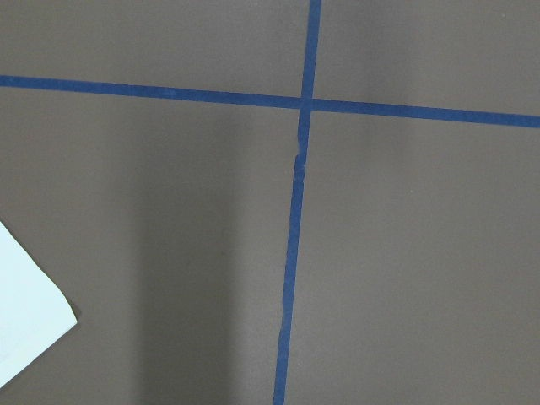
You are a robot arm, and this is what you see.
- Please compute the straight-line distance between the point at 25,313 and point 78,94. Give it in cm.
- about 20.6 centimetres
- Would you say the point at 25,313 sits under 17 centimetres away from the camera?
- nope
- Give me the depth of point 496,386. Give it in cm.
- about 34.9 centimetres
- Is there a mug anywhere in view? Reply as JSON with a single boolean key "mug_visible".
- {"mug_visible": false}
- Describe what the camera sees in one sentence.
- A plain grey-brown surface crossed by two blue lines that meet near the top, with the corner of a flat white object poking in at the left edge.
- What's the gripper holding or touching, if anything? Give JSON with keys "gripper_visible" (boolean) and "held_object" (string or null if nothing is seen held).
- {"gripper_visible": false, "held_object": null}
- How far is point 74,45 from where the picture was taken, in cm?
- about 34.6 centimetres
